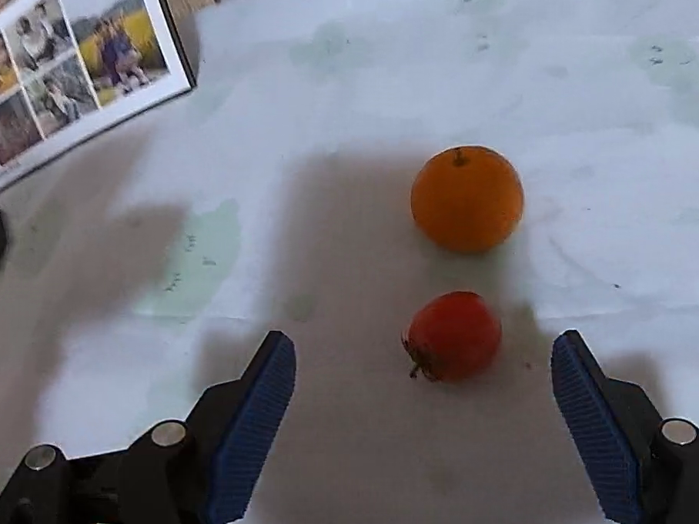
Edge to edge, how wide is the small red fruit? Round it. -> 3 centimetres
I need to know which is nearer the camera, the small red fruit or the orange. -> The small red fruit
